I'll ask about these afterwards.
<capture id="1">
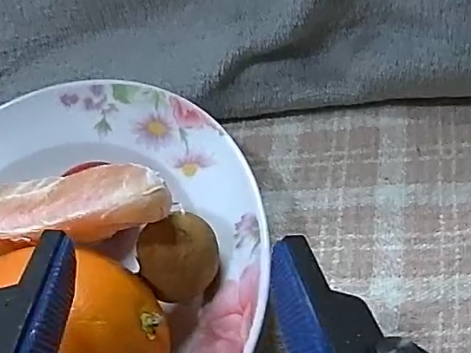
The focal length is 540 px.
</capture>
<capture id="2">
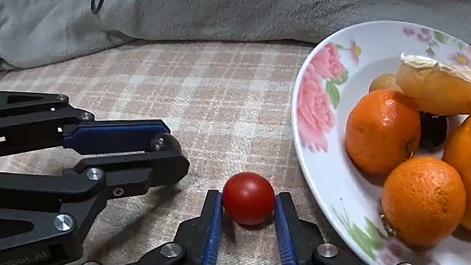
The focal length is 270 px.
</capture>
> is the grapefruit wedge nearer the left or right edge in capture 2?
Right
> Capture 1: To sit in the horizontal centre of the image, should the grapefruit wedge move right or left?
Right
